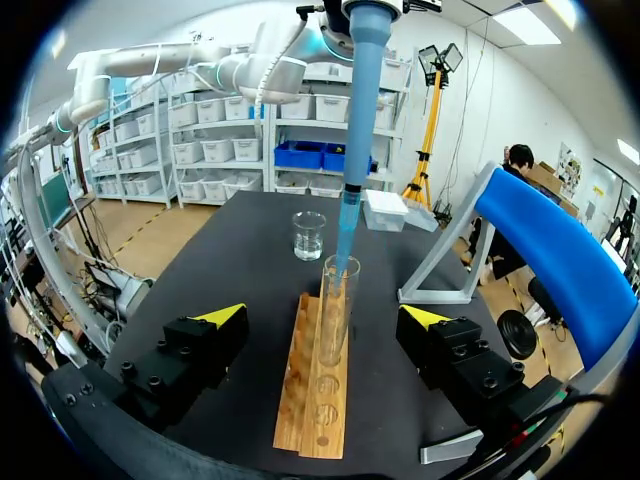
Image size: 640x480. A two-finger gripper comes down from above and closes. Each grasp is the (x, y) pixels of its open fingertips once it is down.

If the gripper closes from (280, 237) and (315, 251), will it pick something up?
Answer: No

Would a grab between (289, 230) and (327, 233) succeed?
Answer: Yes

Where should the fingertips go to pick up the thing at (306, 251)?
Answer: [[287, 231], [329, 233]]

